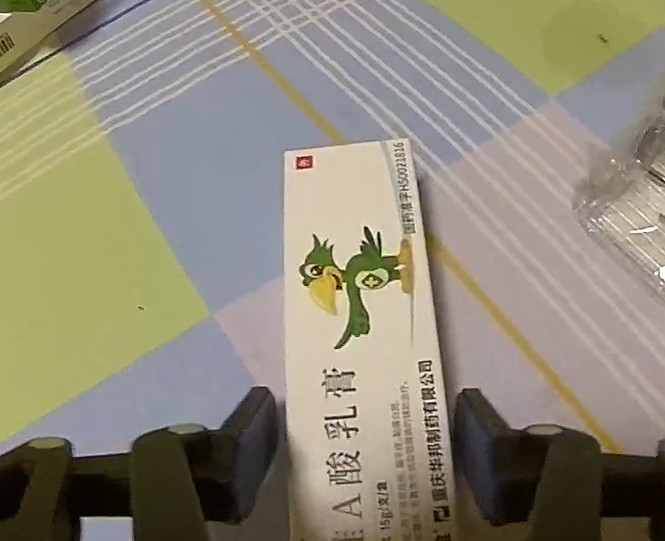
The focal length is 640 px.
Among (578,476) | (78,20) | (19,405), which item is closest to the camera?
(578,476)

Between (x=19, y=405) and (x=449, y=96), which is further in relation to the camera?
(x=449, y=96)

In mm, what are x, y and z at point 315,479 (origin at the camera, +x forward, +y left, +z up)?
(138, 4, -47)

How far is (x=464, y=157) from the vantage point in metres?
0.22

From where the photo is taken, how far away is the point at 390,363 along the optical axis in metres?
0.15

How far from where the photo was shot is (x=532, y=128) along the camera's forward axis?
0.719 ft

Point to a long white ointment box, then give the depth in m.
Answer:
[359, 320], 0.156 m

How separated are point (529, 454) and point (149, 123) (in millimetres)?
198

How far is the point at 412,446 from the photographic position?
14.0cm

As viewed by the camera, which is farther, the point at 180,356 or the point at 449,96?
the point at 449,96

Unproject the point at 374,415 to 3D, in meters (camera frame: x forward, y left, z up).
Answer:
(0.144, -0.009, -0.033)

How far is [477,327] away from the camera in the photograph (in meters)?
0.19

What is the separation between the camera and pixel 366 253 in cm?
16.5

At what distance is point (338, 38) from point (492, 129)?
0.08m

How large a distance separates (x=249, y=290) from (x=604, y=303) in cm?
11.2

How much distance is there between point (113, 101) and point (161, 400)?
134 millimetres

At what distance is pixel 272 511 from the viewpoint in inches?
6.36

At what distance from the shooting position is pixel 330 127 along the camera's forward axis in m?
0.23
